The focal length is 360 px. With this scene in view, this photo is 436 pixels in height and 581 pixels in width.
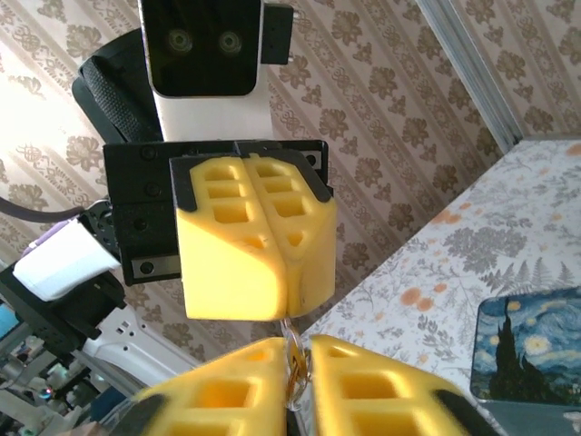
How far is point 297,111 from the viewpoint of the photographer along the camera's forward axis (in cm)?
74.3

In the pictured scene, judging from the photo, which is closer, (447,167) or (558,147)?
(558,147)

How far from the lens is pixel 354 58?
744mm

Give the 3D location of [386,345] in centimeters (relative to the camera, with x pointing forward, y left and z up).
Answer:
(57.4, -15.2, -20.8)

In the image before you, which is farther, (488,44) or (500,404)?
(488,44)

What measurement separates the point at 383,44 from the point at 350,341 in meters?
0.608

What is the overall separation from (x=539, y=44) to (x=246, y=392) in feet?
2.640

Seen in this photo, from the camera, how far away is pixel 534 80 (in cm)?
69.3

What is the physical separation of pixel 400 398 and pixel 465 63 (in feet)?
2.877

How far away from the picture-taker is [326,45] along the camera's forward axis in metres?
0.728

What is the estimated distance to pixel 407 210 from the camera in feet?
2.746

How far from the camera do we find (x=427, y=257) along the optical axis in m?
0.680

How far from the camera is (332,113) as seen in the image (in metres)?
0.759

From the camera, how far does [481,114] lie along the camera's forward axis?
2.701 ft

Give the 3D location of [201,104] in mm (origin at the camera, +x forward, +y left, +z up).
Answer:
(154, 39, 49)

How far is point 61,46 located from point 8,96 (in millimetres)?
131

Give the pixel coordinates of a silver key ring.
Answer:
(299, 359)

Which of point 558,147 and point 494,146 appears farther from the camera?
point 494,146
